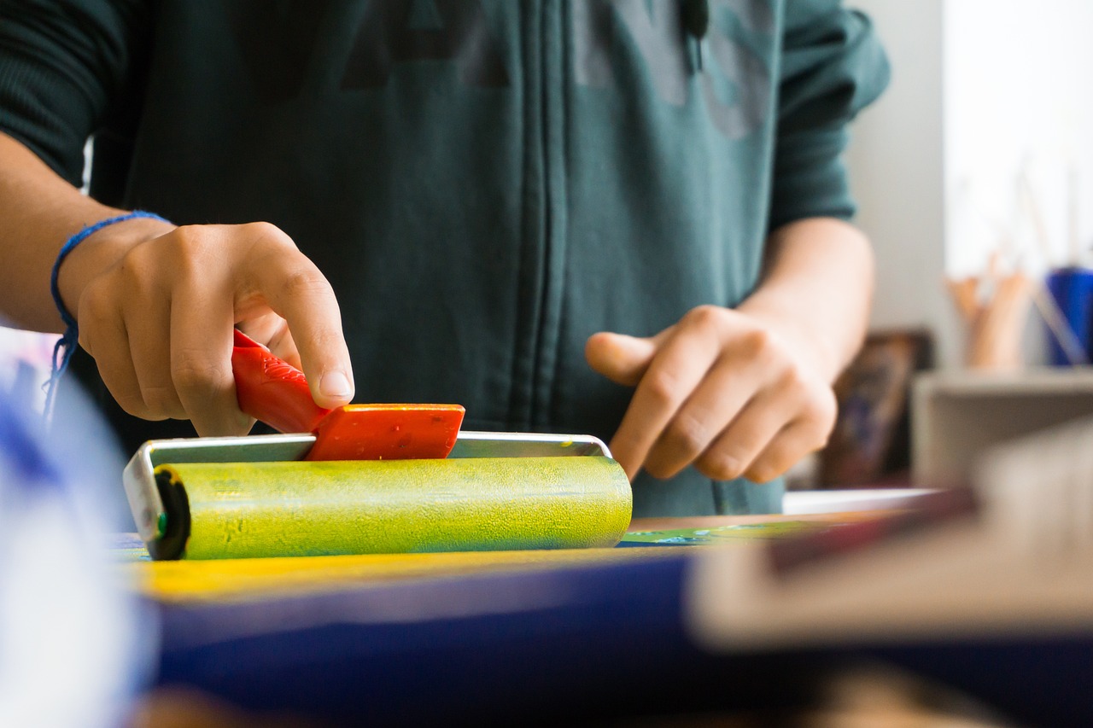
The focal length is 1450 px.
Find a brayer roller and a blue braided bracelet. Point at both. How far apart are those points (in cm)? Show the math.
Brayer roller: at (373, 486), depth ≈ 45.7 cm
Blue braided bracelet: at (67, 317), depth ≈ 55.7 cm
Offset in the image plane ≈ 14.1 cm
Depth offset = 55.7 − 45.7 = 10.0 cm
Straight-line distance = √(offset in the image plane² + depth offset²) = √(14.1² + 10.0²) = 17.3 cm
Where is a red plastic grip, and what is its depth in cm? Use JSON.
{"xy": [272, 388], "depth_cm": 51.0}
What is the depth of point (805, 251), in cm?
81.8
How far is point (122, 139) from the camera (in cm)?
72.7
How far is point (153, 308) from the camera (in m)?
0.510
